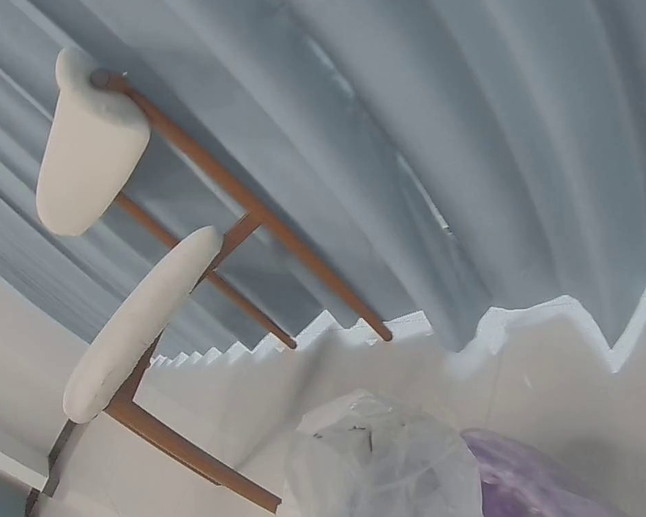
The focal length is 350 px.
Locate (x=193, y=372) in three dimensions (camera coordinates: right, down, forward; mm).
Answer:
(-539, 444, 1357)

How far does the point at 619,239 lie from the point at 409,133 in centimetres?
28.6

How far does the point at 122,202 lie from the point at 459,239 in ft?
2.339

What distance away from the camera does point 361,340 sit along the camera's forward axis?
0.789 m

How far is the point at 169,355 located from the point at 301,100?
5.170ft

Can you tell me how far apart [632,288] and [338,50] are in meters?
0.484

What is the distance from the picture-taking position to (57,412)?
6.631ft

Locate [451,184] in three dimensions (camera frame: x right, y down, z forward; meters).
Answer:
(0.168, -0.103, 0.463)

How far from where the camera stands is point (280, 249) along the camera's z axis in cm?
70.9

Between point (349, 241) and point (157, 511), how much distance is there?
96.0 centimetres

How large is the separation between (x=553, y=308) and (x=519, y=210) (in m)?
0.195

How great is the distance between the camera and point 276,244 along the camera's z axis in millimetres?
700

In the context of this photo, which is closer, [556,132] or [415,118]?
[556,132]

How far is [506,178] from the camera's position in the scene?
0.435 m

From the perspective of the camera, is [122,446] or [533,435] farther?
[122,446]

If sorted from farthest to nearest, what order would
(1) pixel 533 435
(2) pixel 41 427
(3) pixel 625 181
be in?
(2) pixel 41 427, (1) pixel 533 435, (3) pixel 625 181

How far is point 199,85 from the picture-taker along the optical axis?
1.694ft

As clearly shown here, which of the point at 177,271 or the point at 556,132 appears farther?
the point at 177,271

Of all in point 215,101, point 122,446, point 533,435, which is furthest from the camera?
point 122,446

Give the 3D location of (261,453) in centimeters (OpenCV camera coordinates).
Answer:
(-15.0, 44.1, 72.9)

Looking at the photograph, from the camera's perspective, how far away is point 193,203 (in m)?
0.793

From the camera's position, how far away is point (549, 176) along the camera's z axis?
1.370 ft

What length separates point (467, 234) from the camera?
0.507m
